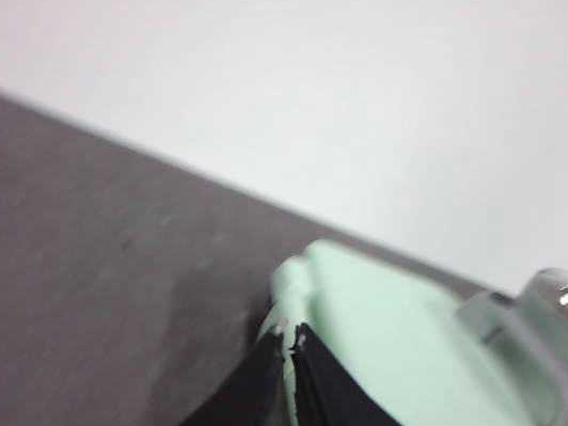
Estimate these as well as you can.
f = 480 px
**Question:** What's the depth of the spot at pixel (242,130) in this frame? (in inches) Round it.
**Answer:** 28 in.

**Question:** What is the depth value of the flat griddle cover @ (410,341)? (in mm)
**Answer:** 338 mm.

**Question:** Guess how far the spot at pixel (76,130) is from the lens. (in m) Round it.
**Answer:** 0.68 m.

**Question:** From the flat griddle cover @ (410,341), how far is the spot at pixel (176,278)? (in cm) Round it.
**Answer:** 22 cm.

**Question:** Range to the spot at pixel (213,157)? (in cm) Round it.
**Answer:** 73 cm.

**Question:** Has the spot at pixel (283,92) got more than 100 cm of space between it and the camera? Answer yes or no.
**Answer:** No.

